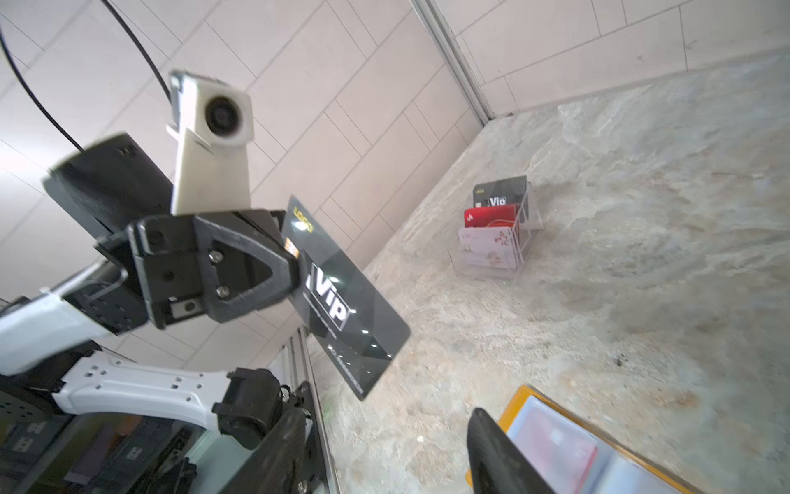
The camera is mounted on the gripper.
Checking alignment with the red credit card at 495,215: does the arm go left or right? The red credit card at 495,215? right.
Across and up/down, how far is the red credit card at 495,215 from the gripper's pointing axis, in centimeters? It's 17 cm right and 3 cm down in the gripper's frame.
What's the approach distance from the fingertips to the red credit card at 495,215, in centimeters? Close to 32 cm.
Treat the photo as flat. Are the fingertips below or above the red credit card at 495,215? The fingertips appear below the red credit card at 495,215 in the photo.
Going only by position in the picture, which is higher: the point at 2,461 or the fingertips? The fingertips are higher in the picture.
